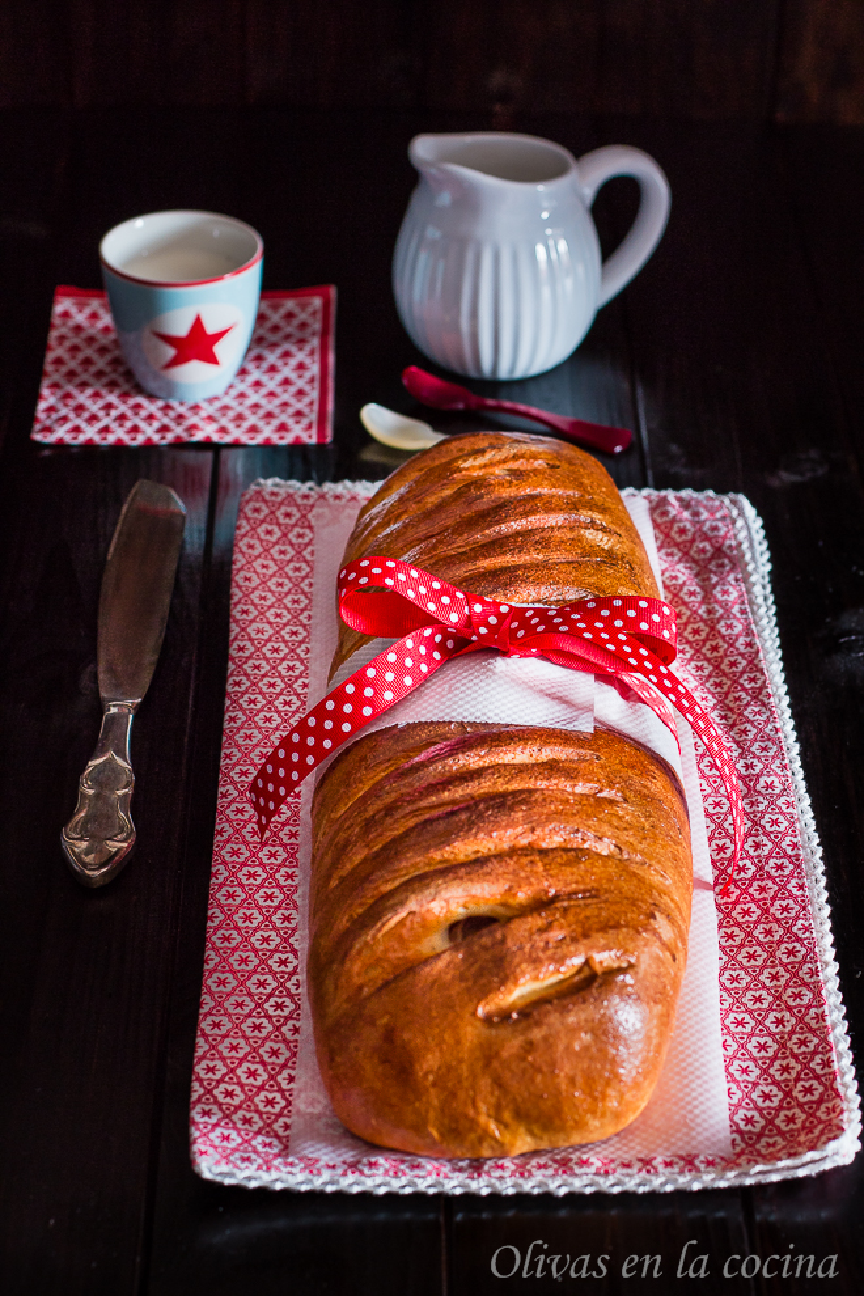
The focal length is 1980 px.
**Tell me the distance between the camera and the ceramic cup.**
~82.5 cm

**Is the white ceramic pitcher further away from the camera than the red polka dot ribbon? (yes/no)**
yes

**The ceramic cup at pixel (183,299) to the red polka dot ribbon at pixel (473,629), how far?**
~23.9 cm

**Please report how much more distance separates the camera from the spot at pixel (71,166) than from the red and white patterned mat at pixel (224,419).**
~16.2 cm

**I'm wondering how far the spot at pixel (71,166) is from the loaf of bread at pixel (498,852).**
~55.4 cm

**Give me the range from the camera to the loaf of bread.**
~62.3 cm

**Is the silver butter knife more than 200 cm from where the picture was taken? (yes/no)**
no

